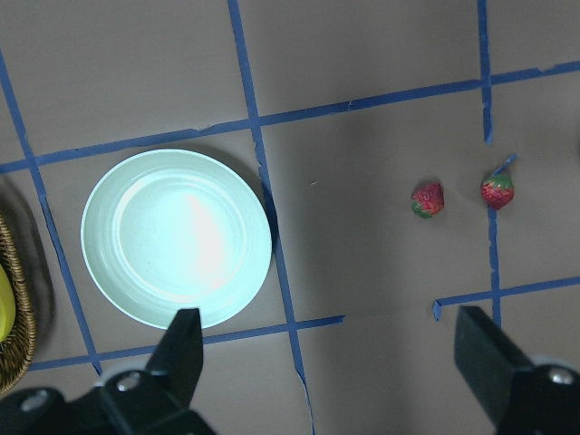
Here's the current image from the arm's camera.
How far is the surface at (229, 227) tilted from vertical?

around 84°

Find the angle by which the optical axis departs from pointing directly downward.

around 15°

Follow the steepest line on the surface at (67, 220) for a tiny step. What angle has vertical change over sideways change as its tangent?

around 0°

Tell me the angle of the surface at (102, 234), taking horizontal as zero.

around 28°

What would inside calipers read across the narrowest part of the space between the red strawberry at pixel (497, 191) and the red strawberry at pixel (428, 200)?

around 4.0 cm

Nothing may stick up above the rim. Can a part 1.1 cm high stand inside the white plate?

yes

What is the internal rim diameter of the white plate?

around 18.6 cm

